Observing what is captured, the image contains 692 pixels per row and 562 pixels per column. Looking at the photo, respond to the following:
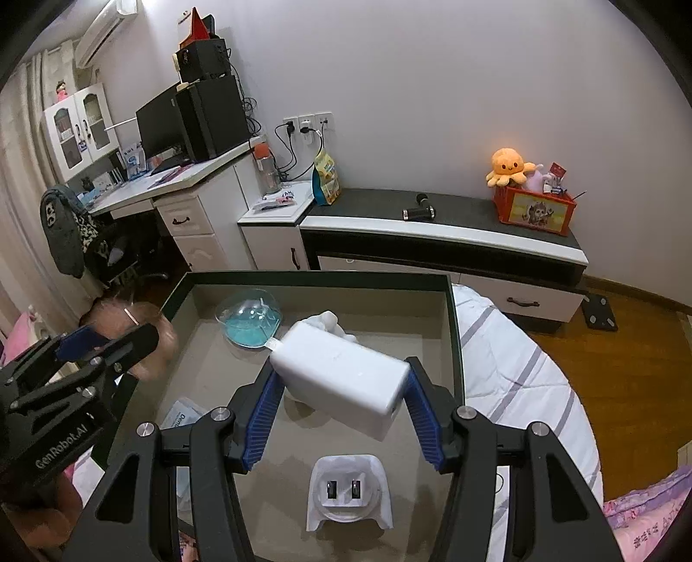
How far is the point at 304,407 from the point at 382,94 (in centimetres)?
114.7

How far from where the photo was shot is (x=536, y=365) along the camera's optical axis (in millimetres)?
192

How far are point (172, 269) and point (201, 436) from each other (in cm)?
203.0

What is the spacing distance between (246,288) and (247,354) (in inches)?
2.69

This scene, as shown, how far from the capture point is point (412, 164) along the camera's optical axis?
1048 mm

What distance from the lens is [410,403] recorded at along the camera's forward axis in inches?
3.74

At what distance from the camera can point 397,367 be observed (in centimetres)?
8.9

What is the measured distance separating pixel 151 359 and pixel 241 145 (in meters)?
1.186

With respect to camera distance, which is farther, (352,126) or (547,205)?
(352,126)

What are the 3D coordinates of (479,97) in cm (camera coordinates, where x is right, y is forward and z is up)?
(54.8, 72.8, 79.1)

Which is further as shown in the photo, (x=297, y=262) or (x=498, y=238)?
(x=297, y=262)

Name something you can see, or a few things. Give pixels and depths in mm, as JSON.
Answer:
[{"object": "white power bank", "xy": [341, 378], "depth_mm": 88}, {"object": "white striped quilt", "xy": [519, 368], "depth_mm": 194}, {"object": "dark-rimmed box", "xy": [320, 278], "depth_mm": 243}, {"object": "white plug adapter", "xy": [348, 493], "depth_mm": 111}]

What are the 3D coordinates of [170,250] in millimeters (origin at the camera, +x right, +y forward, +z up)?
(-1418, 1872, 382)

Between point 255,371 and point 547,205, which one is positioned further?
point 547,205

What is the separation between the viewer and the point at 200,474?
48 millimetres

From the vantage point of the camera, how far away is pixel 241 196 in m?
1.087

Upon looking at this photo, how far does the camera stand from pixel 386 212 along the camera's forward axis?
39.90 inches

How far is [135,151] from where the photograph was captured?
1.326m
